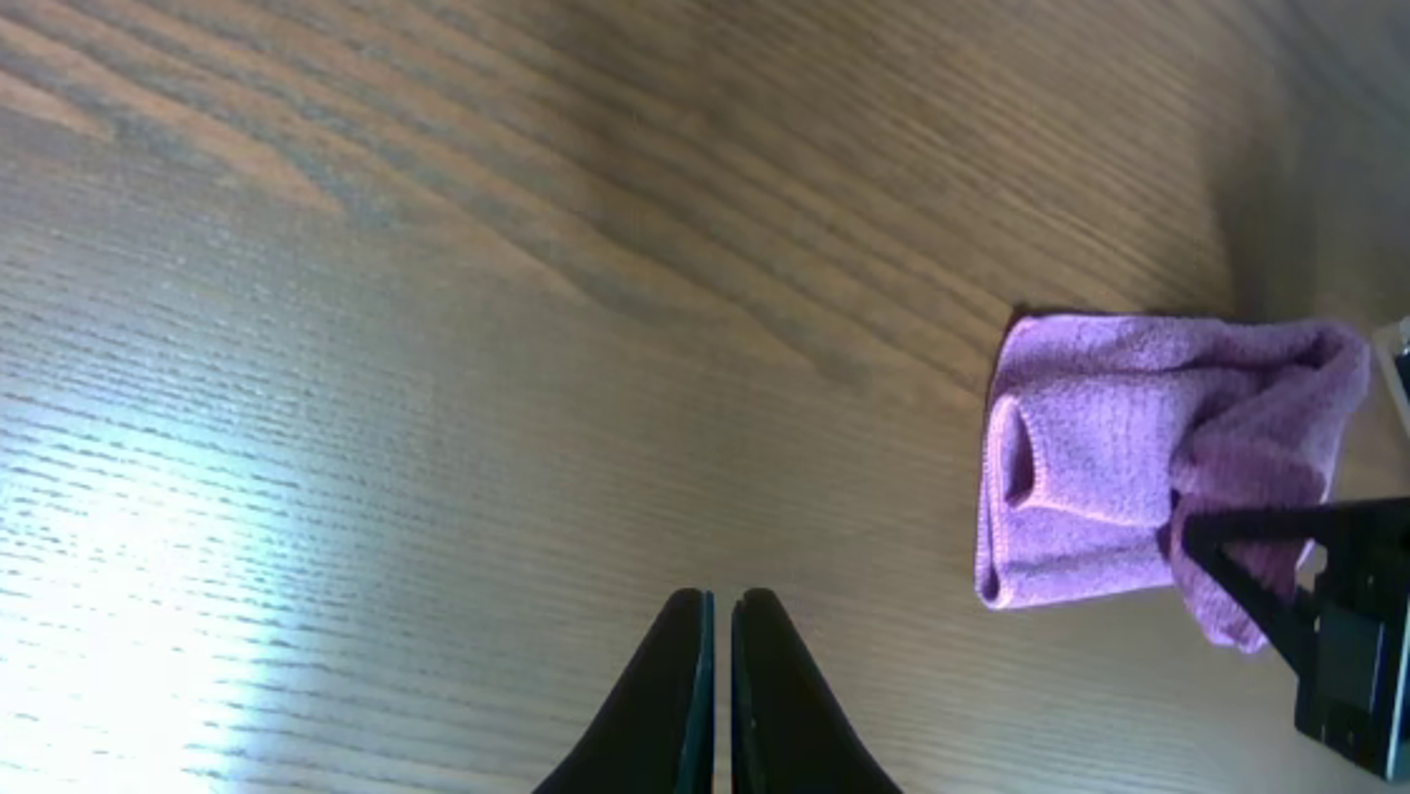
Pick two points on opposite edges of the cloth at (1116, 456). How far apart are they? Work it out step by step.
Physical span ~ 12.3 cm
Edges: (987, 434), (1328, 494)
Span in pixels = sqrt((1328 - 987)**2 + (494 - 434)**2) = 346 px
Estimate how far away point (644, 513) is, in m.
0.276
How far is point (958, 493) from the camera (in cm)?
32.2
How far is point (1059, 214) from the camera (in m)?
0.324
